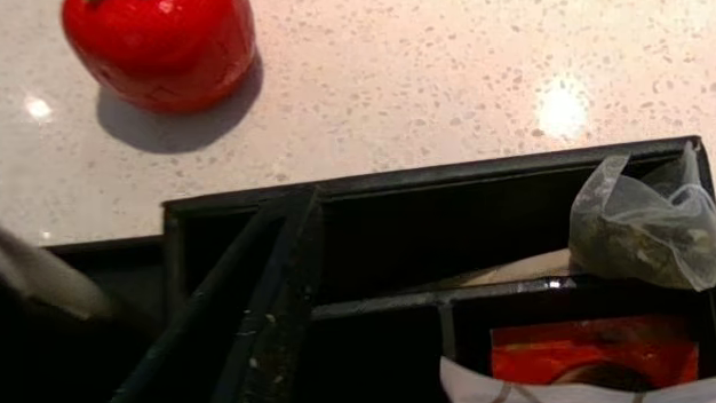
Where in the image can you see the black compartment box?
column 388, row 402
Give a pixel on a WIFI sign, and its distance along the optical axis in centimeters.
The camera can't see the WIFI sign from here.
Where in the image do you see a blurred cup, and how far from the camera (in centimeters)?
I can't find the blurred cup in this picture.
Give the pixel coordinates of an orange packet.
column 595, row 349
